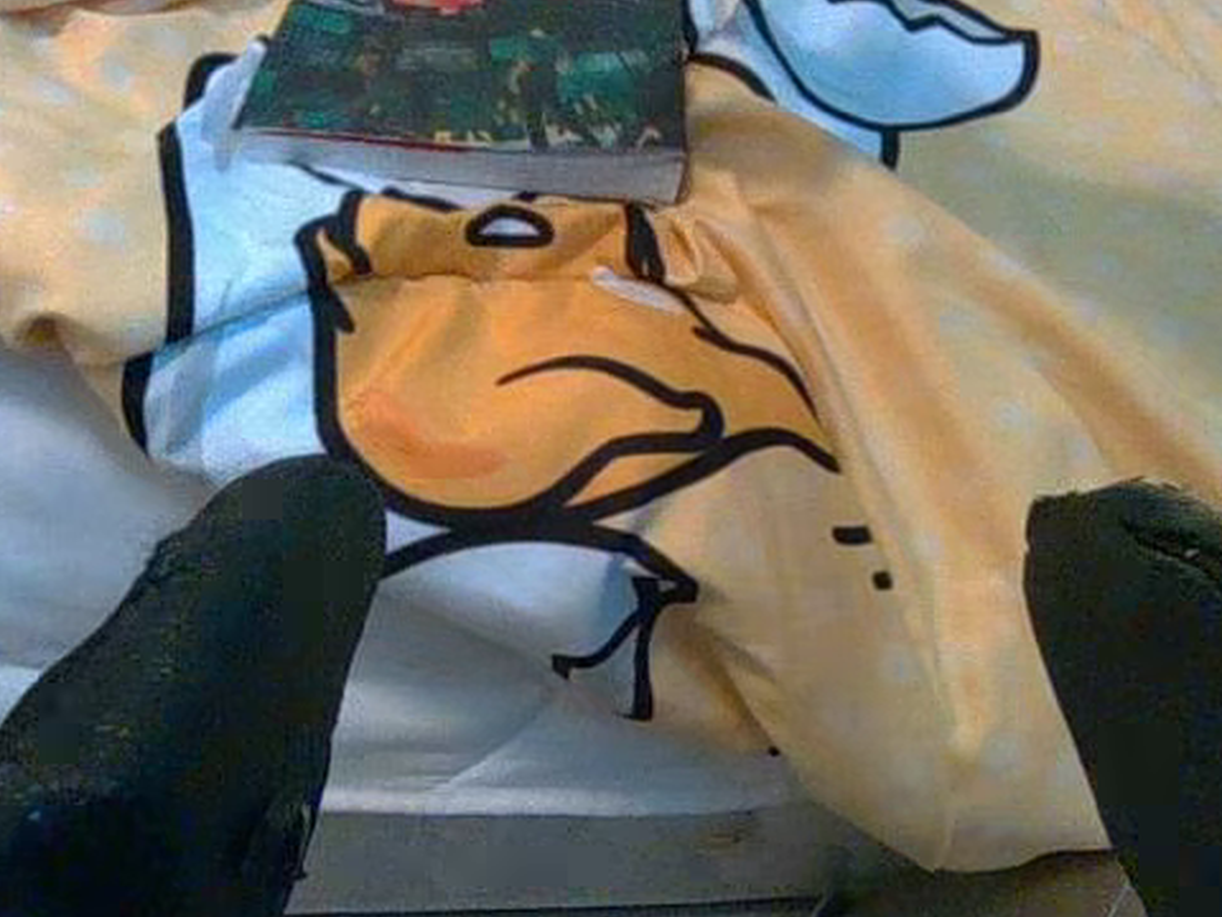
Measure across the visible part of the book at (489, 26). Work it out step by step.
Real span ≈ 12.5 cm
Endpoints: (288, 8), (681, 44)
Apparent span = √((681 − 288)² + (44 − 8)²) = 395 px
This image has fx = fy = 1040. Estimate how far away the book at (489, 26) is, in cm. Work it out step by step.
Distance = focal length × real span / apparent span = 1040 × 12.5 / 395 = 32.9 cm
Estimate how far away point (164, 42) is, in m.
0.30
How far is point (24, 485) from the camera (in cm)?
26.9
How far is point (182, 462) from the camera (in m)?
0.25
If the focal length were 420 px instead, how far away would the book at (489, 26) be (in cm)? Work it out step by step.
Distance = focal length × real span / apparent span = 420 × 12.5 / 395 = 13.3 cm
